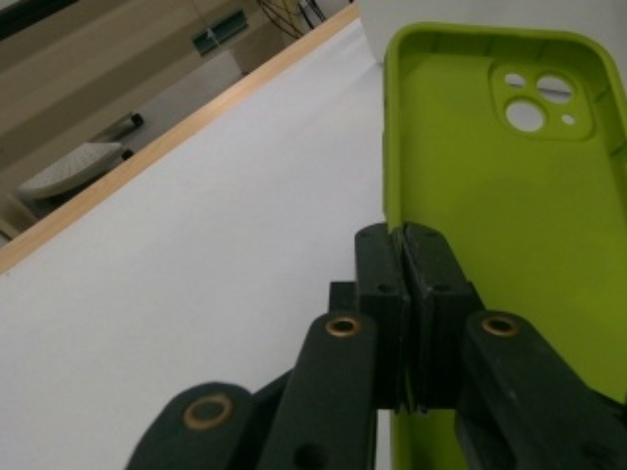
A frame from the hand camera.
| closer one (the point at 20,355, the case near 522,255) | case near 522,255 |
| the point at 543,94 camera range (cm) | 14.0 |
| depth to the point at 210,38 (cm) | 146.2 |
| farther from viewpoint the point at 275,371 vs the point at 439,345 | point at 275,371 |
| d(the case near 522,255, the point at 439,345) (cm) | 4.1 |
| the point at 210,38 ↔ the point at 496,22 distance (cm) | 136.2 |
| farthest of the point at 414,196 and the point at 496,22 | point at 496,22 |
